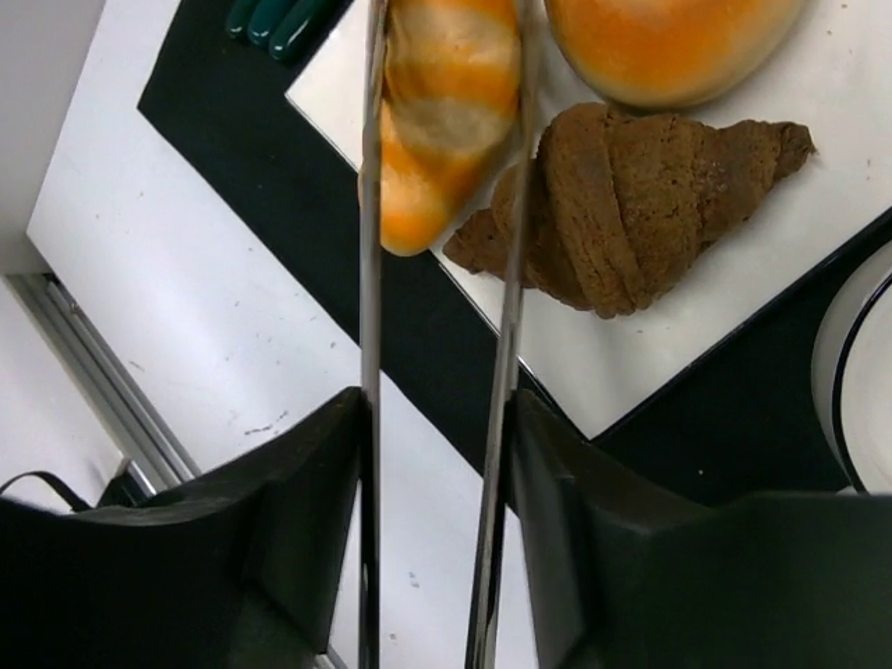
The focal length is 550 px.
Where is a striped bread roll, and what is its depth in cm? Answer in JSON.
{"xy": [453, 49], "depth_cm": 19.0}
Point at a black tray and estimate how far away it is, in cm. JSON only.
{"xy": [732, 431], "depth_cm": 20.1}
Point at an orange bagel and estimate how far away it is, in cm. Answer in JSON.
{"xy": [651, 55], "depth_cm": 16.7}
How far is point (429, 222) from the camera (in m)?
0.218
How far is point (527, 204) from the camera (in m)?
0.185
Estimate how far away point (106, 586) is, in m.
0.048
